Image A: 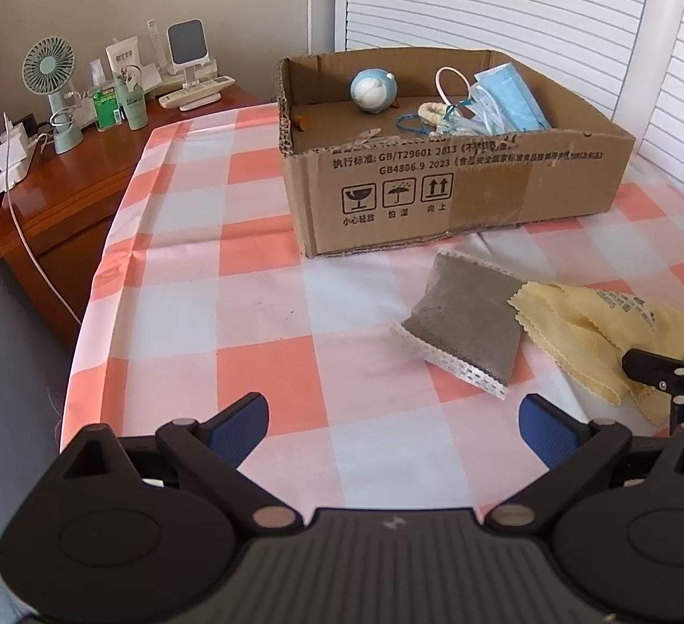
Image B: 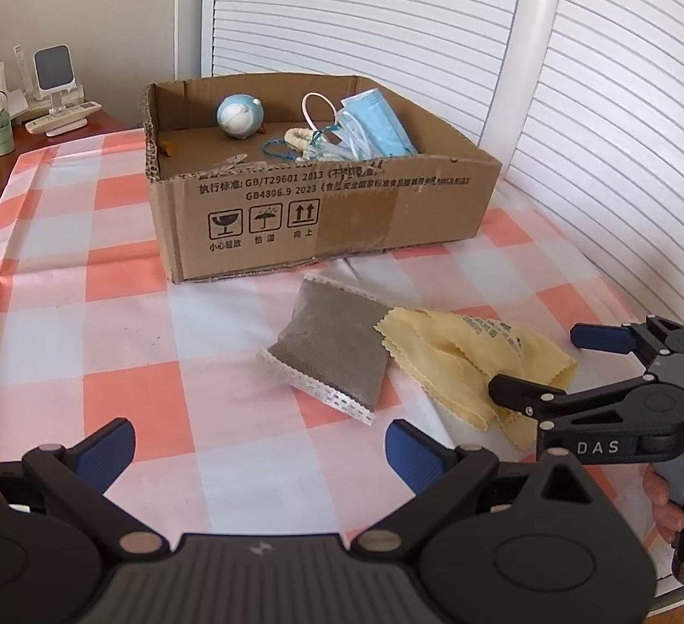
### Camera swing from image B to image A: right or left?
left

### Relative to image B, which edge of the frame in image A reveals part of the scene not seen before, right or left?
left

